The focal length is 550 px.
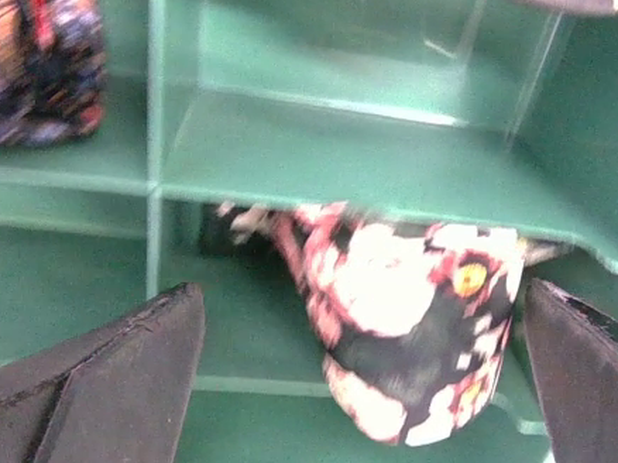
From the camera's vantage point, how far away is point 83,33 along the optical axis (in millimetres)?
139

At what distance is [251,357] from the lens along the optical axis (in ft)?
0.551

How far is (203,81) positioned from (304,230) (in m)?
0.062

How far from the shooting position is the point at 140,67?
0.567 ft

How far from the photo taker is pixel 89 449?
0.093 m

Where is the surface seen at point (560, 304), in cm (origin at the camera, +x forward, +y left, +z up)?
(12.1, -5.7, -1.7)

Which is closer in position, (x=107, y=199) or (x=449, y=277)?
(x=449, y=277)

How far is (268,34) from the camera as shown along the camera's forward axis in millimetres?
168

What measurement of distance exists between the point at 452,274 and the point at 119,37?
119 millimetres

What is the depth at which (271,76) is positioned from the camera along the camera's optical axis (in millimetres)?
175

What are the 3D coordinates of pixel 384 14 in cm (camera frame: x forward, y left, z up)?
(16.5, -2.3, 6.6)

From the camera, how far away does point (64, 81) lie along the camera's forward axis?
0.135 meters

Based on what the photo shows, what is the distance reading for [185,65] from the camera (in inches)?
5.68

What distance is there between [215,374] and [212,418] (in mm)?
64

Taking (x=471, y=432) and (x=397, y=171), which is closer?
(x=397, y=171)

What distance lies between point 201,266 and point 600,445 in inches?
5.43

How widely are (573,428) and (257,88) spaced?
131mm

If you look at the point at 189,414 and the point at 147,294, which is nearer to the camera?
the point at 147,294

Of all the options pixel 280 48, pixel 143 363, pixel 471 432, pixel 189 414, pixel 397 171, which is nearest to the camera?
pixel 143 363

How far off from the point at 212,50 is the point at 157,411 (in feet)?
0.347

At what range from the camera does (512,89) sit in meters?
0.180

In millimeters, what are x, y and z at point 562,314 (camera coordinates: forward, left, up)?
(117, -56, -18)

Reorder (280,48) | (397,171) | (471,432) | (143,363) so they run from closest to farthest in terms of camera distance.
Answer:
(143,363)
(397,171)
(280,48)
(471,432)
